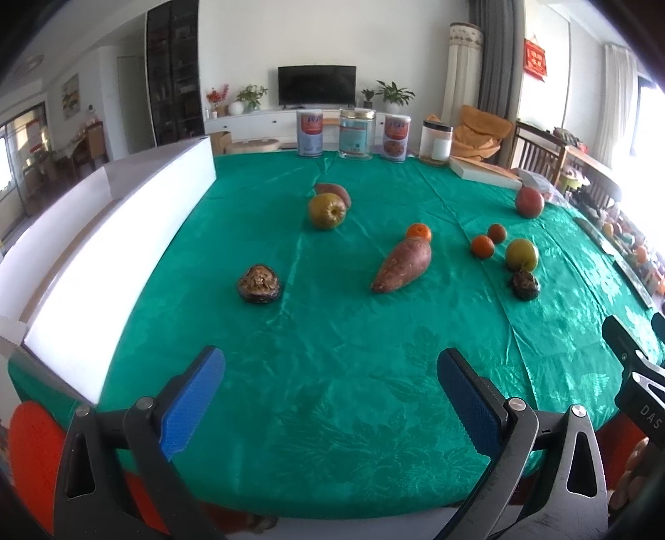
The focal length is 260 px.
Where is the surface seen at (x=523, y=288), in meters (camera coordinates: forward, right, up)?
(0.235, 0.224, -0.015)

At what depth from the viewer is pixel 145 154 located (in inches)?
15.16

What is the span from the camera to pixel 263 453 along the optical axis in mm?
135

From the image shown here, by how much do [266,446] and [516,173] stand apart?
0.833 m

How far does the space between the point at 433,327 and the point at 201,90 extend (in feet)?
10.569

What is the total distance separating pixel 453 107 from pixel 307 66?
1.626m

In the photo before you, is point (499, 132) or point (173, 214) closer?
point (173, 214)

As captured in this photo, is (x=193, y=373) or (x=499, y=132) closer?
(x=193, y=373)

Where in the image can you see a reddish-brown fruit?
(333, 189)

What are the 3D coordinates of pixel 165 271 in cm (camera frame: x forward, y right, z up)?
(26.4, -19.8, 0.4)

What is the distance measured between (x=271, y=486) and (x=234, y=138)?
10.006 feet

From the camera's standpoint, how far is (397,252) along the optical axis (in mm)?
245

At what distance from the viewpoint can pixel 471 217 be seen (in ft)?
1.248

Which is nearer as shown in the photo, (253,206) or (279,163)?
(253,206)

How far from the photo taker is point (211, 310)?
0.739 ft

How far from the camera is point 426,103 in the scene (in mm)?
2295

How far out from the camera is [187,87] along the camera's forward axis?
2.012 m

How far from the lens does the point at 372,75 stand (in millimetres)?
2143
